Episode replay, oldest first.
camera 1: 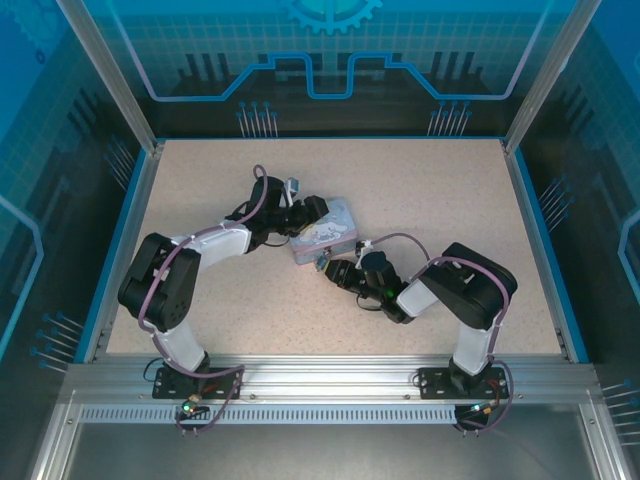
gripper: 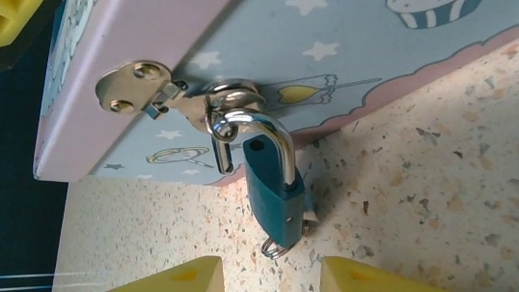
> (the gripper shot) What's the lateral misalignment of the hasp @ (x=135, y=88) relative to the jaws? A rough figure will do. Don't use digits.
Left by three centimetres
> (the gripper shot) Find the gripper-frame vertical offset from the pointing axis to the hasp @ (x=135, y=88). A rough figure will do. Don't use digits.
Up by five centimetres
